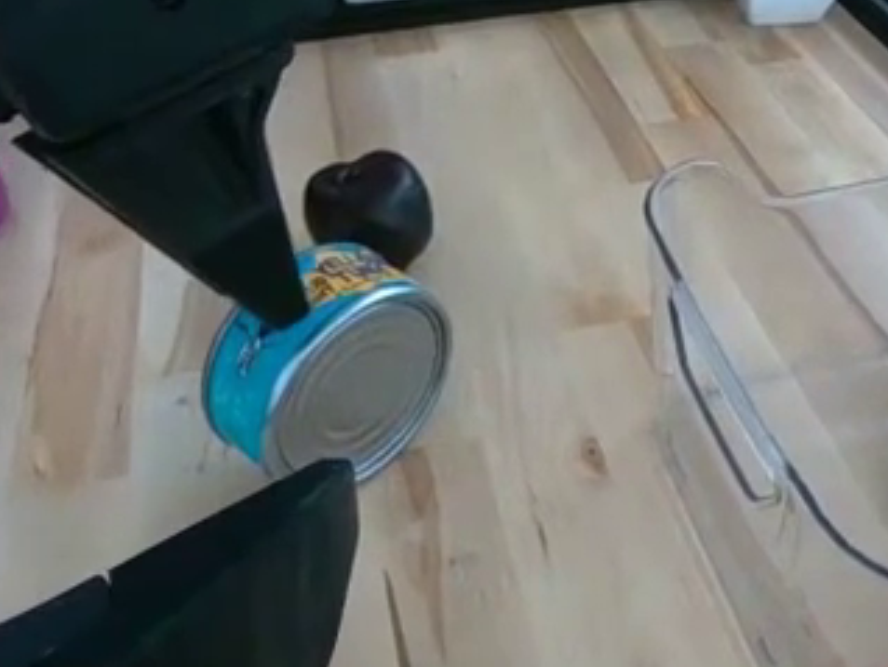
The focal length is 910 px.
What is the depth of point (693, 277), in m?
0.419
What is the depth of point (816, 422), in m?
0.361
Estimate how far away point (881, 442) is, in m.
0.355
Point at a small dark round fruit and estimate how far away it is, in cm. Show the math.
Pixel: (370, 205)
Opposite edges: (310, 182), (432, 222)
Apparent span = √((432 − 310)² + (222 − 182)²) = 128 px
Physical span ≈ 5.5 cm
Distance from the camera = focal length × physical span ÷ apparent span = 910 × 5.5 ÷ 128 = 39.1 cm
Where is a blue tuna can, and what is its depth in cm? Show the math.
Pixel: (325, 383)
Opposite edges: (260, 463), (399, 270)
Apparent span = √((399 − 260)² + (463 − 270)²) = 238 px
Physical span ≈ 7.6 cm
Distance from the camera = focal length × physical span ÷ apparent span = 910 × 7.6 ÷ 238 = 29.1 cm
